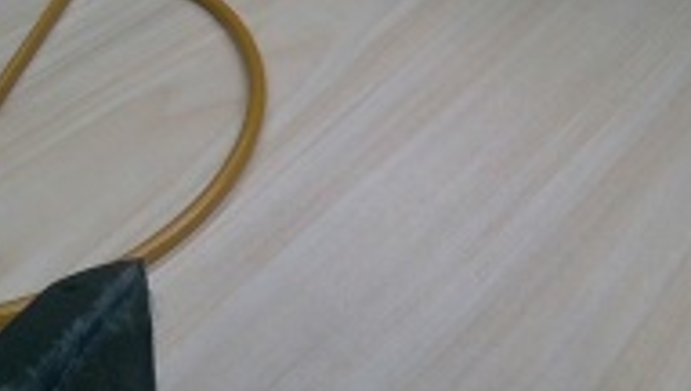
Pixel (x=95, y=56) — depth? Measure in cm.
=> Roughly 25.7 cm
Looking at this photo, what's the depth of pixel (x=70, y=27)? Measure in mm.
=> Roughly 267 mm
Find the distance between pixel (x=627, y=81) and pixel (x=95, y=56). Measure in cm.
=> Roughly 16.9 cm
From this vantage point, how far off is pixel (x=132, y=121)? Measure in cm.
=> Roughly 23.7 cm
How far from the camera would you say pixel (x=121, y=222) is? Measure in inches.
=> Roughly 8.3 in
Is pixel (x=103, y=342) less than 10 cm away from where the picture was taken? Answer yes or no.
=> Yes
